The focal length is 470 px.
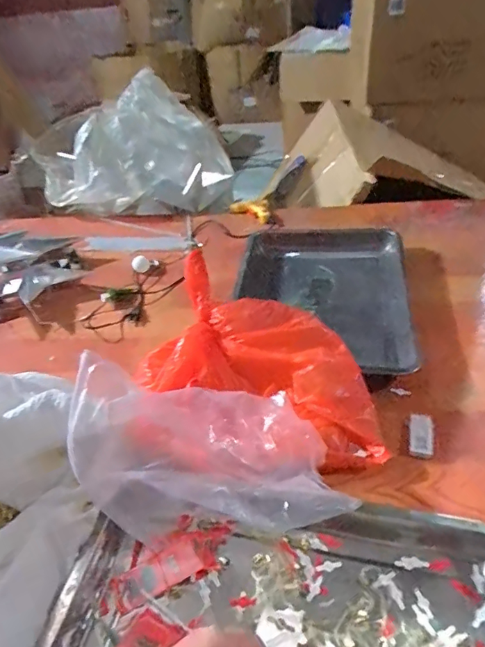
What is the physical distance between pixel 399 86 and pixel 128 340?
4.754 ft

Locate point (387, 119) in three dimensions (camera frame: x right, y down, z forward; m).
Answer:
(0.553, -0.778, 1.785)

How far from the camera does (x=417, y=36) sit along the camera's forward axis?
1578mm

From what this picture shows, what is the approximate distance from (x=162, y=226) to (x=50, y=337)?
0.457m

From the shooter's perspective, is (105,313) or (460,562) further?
(105,313)

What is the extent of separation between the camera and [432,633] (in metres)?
0.500

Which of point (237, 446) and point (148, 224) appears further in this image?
point (148, 224)

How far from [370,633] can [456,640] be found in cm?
9.0

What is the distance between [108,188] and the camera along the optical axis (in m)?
1.343

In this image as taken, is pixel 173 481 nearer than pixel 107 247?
Yes

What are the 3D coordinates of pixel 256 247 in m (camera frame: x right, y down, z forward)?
(0.032, -0.170, 1.048)

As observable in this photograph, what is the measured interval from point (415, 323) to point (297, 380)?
31.4 cm

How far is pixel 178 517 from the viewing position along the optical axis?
2.001 feet

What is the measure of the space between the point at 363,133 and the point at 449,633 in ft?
5.994

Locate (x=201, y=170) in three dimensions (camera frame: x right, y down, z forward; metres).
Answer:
(-0.117, -0.430, 1.320)

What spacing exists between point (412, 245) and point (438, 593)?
0.713 m

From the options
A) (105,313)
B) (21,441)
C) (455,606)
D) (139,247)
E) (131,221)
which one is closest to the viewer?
(455,606)

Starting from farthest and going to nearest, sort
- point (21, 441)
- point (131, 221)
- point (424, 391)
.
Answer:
point (131, 221), point (424, 391), point (21, 441)

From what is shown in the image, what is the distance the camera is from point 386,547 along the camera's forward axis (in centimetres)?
57.0

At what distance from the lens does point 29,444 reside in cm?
60.1

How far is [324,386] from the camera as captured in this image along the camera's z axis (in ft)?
2.208

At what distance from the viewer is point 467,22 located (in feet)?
4.843

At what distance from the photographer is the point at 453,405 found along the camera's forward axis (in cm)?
72.1
